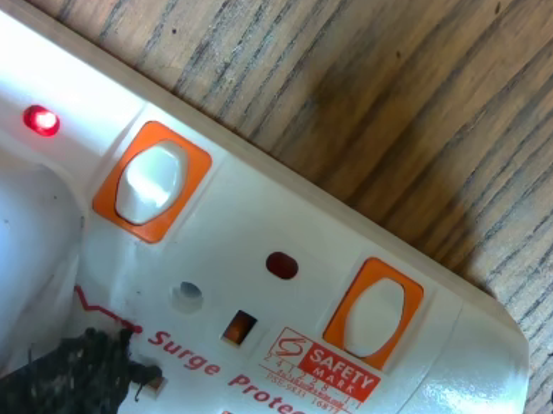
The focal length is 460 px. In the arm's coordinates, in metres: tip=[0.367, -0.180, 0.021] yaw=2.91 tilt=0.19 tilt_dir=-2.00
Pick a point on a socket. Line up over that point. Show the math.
Socket: pixel (252, 290)
Where the gripper would land: (343, 338)
Error right in the image ≈ -0.020 m
Error up in the image ≈ 0.011 m
Image right, in the arm's axes = (cos(yaw), sin(yaw)) = (cos(2.91), sin(2.91)) = (-0.973, 0.230)
Image up, in the arm's axes = (-sin(yaw), cos(yaw)) = (-0.230, -0.973)
Move = error right × image right + error up × image up = -0.020 × (-0.973, 0.230) + 0.011 × (-0.230, -0.973) = (0.017, -0.015) m
Goal = tip + move = (0.367, -0.180) + (0.017, -0.015) = (0.384, -0.195) m
Distance to move = √(0.017² + (-0.015)²) = 0.023 m
Lined up before the move (within 0.02 m)? 0.023 ≥ 0.02, so no
